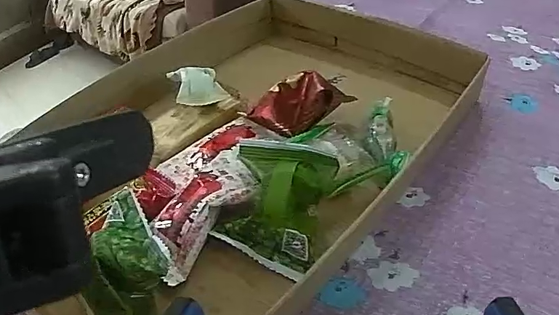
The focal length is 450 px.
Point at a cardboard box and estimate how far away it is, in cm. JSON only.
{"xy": [267, 40], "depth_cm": 37.4}
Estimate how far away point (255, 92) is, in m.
0.307
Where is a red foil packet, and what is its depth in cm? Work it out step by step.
Location: (304, 99)
Edges: (263, 125), (330, 82)
Size in pixels = sqrt((330 - 263)^2 + (125 - 82)^2) = 80 px
Actual size ≈ 4.5 cm
Depth = focal length * actual size / size in pixels = 450 * 4.5 / 80 = 25.3 cm
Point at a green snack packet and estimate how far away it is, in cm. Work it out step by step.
Location: (275, 234)
Edges: (259, 262), (295, 143)
Size in pixels = sqrt((295 - 259)^2 + (262 - 143)^2) = 124 px
Actual size ≈ 5.8 cm
Depth = focal length * actual size / size in pixels = 450 * 5.8 / 124 = 21.0 cm
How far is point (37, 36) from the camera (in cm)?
229.9
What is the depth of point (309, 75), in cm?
25.0
